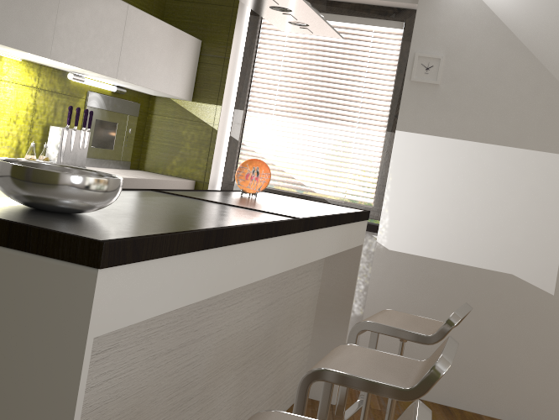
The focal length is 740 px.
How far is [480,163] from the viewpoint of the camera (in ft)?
15.0

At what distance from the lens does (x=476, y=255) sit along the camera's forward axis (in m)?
4.60

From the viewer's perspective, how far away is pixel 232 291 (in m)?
2.88

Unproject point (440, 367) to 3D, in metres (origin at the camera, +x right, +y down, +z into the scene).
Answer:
(0.47, 0.46, 2.19)

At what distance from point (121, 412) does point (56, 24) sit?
2.17 metres

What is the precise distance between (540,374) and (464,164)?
134 cm

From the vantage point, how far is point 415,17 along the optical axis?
4937mm

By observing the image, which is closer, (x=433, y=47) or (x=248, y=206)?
(x=248, y=206)

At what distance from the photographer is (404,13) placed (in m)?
4.96

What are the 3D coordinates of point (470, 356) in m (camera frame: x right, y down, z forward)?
(1.18, 0.90, 4.62)

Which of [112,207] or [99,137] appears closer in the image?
[112,207]

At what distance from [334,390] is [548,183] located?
1774 millimetres

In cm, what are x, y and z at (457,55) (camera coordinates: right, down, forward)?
(112, -96, 460)

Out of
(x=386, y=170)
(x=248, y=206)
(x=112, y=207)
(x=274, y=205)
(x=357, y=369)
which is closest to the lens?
(x=112, y=207)

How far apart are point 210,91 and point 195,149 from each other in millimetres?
419

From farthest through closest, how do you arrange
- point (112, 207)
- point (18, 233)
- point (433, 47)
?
point (433, 47), point (112, 207), point (18, 233)

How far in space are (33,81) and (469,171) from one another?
262 cm

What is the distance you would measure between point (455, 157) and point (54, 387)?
3.55 meters

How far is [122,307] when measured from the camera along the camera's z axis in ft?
5.20

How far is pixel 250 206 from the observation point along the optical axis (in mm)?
3100

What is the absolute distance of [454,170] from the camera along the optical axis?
4.62m

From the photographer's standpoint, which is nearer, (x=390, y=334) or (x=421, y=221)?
(x=390, y=334)

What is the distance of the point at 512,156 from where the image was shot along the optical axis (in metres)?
4.52
